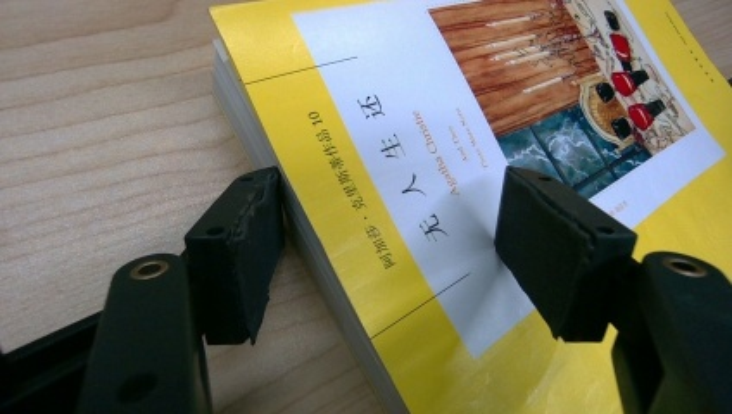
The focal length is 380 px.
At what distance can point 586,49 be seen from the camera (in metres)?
0.150

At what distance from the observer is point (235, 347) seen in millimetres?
93

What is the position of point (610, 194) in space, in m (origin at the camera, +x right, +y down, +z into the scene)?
(0.083, -0.005, 0.127)

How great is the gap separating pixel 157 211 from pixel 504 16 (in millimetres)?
134

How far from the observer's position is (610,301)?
0.068 m

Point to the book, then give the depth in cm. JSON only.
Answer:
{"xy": [346, 130], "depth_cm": 9.3}

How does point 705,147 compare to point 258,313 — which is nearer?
point 258,313

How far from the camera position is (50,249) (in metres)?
0.090

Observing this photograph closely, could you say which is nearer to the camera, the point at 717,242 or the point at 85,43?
the point at 85,43

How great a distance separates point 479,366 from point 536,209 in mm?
37

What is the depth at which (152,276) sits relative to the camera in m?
0.064

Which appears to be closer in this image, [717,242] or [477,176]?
[477,176]

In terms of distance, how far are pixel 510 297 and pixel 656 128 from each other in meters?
0.116

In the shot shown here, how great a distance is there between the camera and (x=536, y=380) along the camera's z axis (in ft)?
0.289

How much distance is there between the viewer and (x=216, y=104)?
12.1 cm

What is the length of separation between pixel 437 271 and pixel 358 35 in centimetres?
6.7

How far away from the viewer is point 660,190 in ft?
0.462

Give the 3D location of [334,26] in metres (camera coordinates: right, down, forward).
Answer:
(-0.009, -0.049, 0.101)
